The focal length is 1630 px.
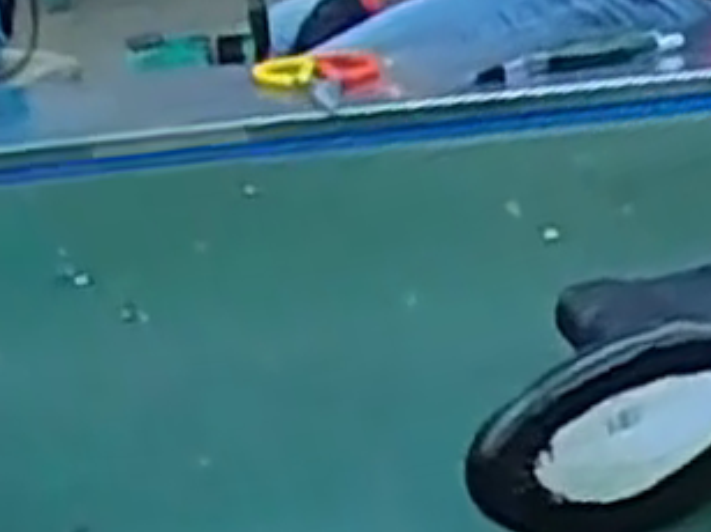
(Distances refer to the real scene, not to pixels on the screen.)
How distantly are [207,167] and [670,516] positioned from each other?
0.64 m

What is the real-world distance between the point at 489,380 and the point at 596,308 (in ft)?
0.26

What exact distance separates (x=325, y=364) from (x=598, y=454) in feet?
0.88

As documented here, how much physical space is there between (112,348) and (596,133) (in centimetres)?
50.2

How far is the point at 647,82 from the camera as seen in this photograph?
1.37 m

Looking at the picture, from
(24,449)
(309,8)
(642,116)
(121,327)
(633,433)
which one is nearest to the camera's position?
(633,433)

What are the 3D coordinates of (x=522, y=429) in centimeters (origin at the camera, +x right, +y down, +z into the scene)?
(7.0, 6.9, 70.0)

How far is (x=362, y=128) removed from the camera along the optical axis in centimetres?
134.3

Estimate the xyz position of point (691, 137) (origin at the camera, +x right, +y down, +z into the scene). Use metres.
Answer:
(0.262, -0.101, 1.313)

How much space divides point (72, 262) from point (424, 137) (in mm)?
345

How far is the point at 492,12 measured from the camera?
5.173 ft

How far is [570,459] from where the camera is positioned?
28.03 inches

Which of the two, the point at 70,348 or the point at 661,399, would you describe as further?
the point at 70,348

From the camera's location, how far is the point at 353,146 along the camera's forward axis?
1329 millimetres

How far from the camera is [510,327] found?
986 millimetres

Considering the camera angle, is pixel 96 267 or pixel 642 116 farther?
pixel 642 116

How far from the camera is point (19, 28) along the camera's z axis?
217.4 cm

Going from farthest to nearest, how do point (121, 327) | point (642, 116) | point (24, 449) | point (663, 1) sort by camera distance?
point (663, 1)
point (642, 116)
point (121, 327)
point (24, 449)

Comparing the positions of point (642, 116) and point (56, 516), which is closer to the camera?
point (56, 516)

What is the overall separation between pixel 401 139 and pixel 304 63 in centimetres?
16.7

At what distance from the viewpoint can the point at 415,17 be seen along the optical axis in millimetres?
1593

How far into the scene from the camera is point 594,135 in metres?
1.32

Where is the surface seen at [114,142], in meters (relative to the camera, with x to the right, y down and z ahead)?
(-0.195, -0.101, 1.310)
